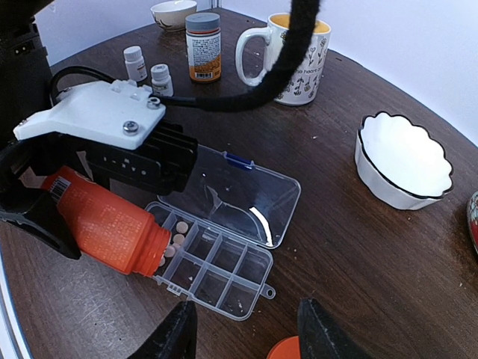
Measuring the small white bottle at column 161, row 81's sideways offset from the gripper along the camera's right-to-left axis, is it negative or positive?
positive
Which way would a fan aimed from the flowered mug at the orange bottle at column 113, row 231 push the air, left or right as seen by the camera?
left
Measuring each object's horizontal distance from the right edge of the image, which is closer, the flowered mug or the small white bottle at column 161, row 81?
the flowered mug
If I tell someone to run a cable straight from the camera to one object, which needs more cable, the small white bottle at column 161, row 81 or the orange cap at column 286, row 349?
the small white bottle
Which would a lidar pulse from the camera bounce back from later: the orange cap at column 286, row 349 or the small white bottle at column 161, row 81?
the small white bottle
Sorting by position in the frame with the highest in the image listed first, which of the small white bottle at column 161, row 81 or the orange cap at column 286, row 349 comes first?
the small white bottle
